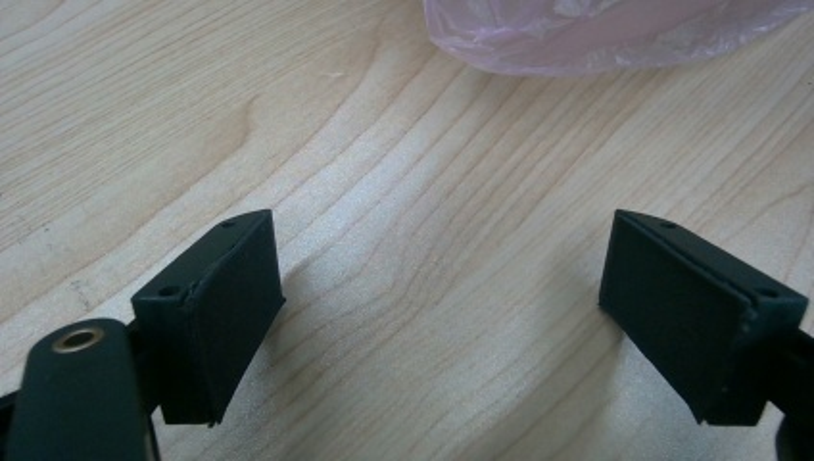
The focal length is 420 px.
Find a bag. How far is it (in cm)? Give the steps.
Position in the image: (598, 39)
Edge pixels: (430, 38), (751, 38)
Apparent size = 751 - 430 = 321 px
Actual size ≈ 11.0 cm
Depth = focal length × actual size / apparent size = 420 × 11.0 / 321 = 14.4 cm
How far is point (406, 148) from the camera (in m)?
0.122
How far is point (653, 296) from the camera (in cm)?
7.6
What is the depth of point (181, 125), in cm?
12.5
